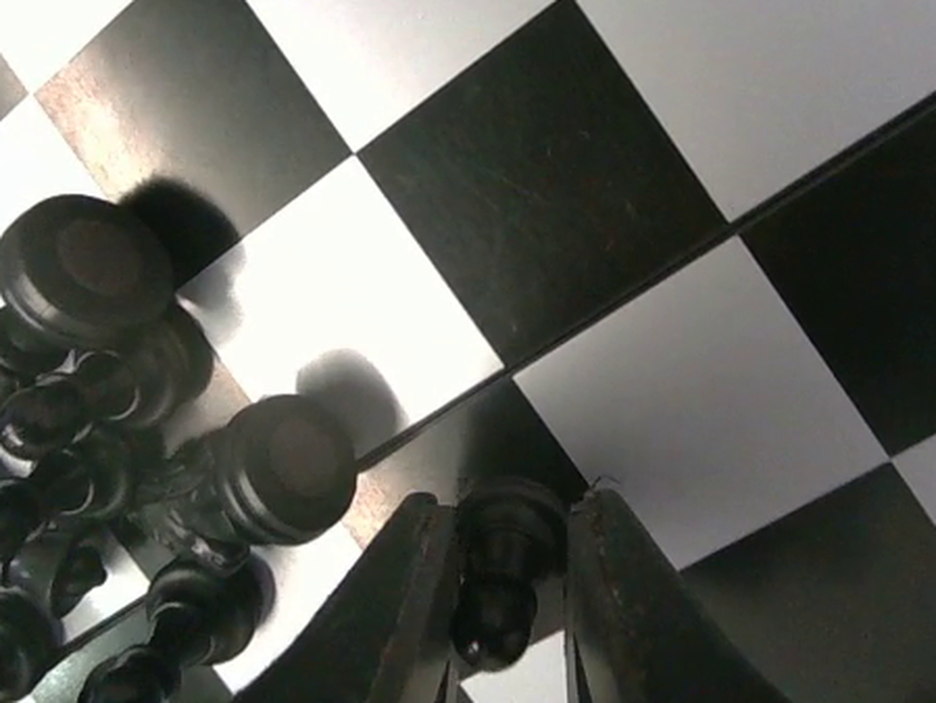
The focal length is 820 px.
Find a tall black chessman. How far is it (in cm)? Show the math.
Location: (80, 265)
Endpoints: (15, 220), (75, 349)
Span in pixels = sqrt((75 - 15)**2 + (349 - 220)**2) = 142 px
True span ~ 1.6 cm
Depth = focal length * true span / span in pixels = 820 * 1.6 / 142 = 9.2 cm
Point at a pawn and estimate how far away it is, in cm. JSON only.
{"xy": [511, 520], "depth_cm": 9.0}
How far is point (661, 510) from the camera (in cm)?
9.9
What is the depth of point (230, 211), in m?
0.103
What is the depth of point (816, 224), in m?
0.090
